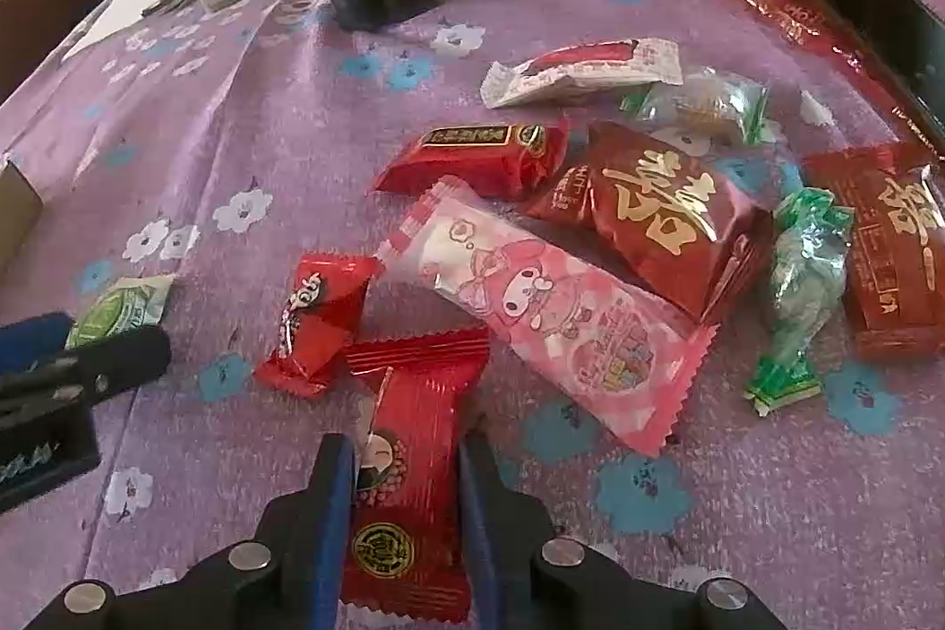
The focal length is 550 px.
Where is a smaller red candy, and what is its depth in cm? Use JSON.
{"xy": [318, 318], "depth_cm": 14.9}
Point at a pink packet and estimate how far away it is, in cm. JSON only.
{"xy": [555, 309], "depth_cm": 12.7}
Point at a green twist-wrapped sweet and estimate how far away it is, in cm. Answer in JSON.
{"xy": [802, 282], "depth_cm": 11.2}
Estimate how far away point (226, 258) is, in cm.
19.7
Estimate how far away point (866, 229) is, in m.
0.113
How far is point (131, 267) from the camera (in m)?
0.214
